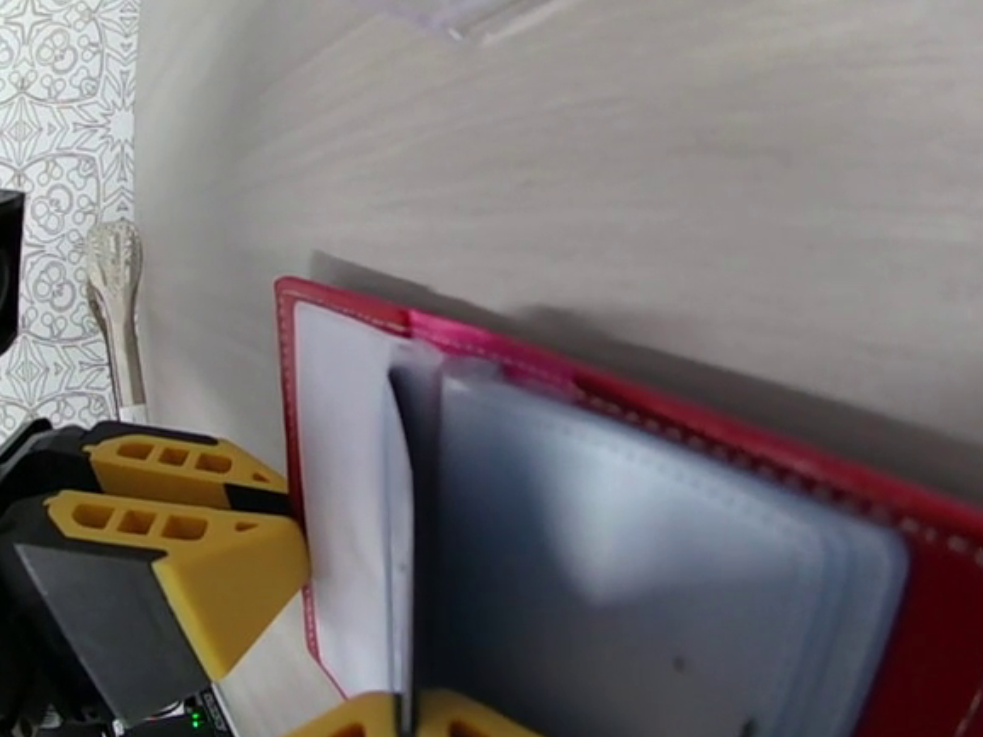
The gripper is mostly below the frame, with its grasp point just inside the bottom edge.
**Question:** gripper-frame offset to the red card holder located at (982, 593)?
a: right by 4.0 cm, down by 5.2 cm and back by 3.1 cm
b: left by 4.0 cm, up by 5.2 cm and back by 3.1 cm
c: left by 4.0 cm, down by 5.2 cm and back by 3.1 cm
d: right by 4.0 cm, up by 5.2 cm and back by 3.1 cm
**Answer:** d

